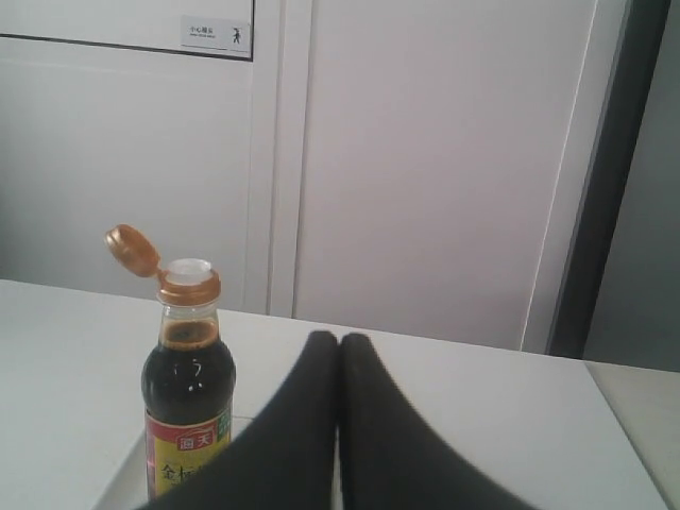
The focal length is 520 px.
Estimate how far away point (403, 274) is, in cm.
125.3
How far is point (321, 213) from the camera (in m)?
1.241
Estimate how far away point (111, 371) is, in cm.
64.8
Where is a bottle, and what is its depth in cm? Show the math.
Pixel: (190, 398)
Edges: (141, 379), (235, 379)
Size in pixels = 235 - 141 = 94 px
Actual size ≈ 6.4 cm
Depth = focal length × actual size / size in pixels = 520 × 6.4 / 94 = 35.4 cm
